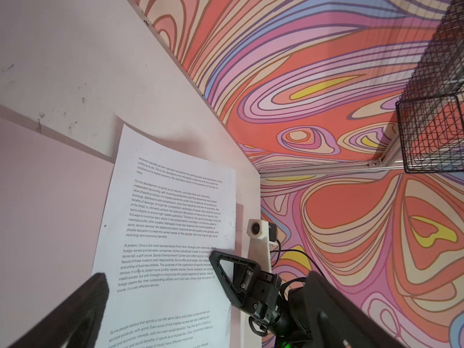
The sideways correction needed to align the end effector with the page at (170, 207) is 0.05 metres to the left.
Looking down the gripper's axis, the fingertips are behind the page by 0.18 metres.
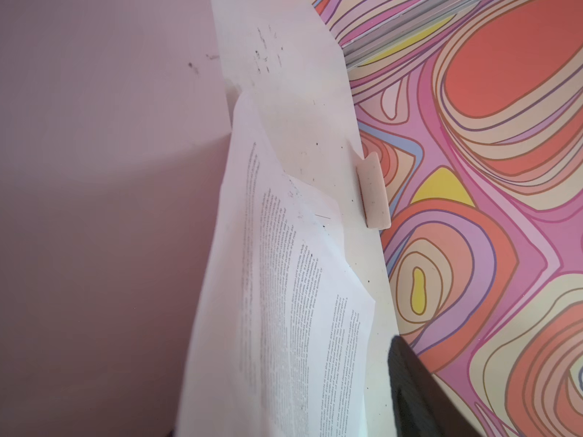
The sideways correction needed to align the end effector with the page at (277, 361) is 0.03 metres to the left.
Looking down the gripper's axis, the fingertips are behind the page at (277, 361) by 0.05 metres.
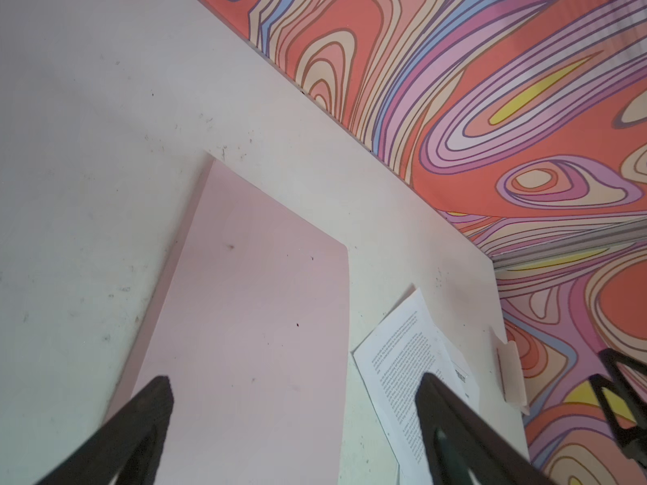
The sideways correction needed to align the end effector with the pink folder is 0.05 metres to the left.
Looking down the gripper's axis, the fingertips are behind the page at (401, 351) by 0.25 metres.
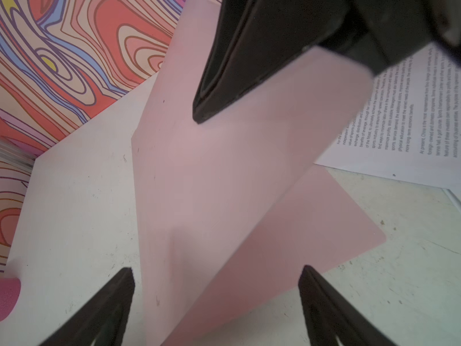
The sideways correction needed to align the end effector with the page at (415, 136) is 0.21 metres to the right.
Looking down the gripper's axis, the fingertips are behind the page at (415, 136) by 0.13 metres.
